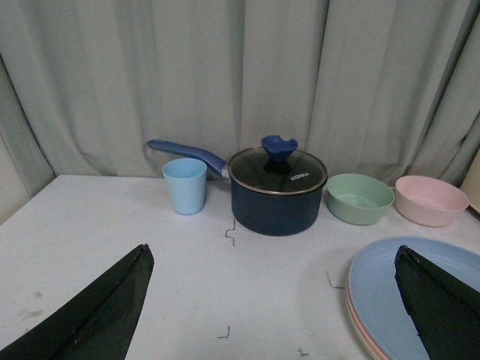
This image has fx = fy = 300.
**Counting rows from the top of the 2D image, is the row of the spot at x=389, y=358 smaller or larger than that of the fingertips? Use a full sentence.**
The row number is larger for the spot at x=389, y=358.

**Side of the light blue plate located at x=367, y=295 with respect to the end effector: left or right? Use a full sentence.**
With respect to the fingers, the light blue plate located at x=367, y=295 is located on the right.

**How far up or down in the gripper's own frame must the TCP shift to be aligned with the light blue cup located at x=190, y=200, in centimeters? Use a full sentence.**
The TCP, moving up or down in the tool frame to center on the light blue cup located at x=190, y=200, needs to go 22cm down.

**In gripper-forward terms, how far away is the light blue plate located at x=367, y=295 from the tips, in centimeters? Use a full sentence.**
The fingertips would draw level with the light blue plate located at x=367, y=295 after a forward move of 19cm.

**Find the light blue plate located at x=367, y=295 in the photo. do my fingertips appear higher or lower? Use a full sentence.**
In the photo, the fingertips appear higher than the light blue plate located at x=367, y=295.

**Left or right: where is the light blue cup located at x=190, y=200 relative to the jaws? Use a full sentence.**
Relative to the end effector, the light blue cup located at x=190, y=200 falls on the left.

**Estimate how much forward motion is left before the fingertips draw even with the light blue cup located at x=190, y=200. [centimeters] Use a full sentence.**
Counting only the direction the gripper points, the light blue cup located at x=190, y=200 is ahead of the jaw tips by 37cm.

